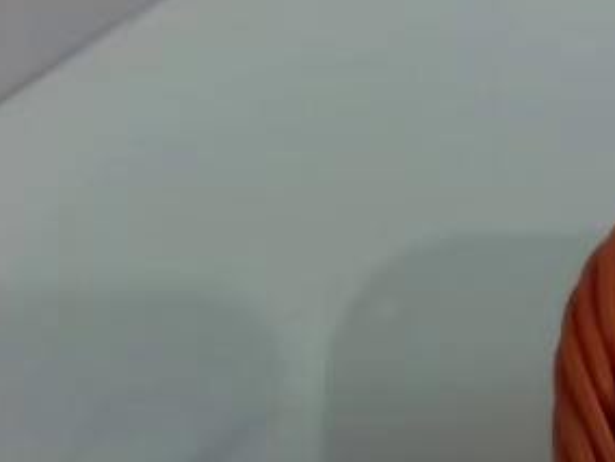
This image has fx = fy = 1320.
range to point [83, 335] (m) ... 0.306
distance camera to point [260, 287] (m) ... 0.314
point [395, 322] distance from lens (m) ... 0.313
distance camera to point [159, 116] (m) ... 0.333
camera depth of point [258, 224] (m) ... 0.321
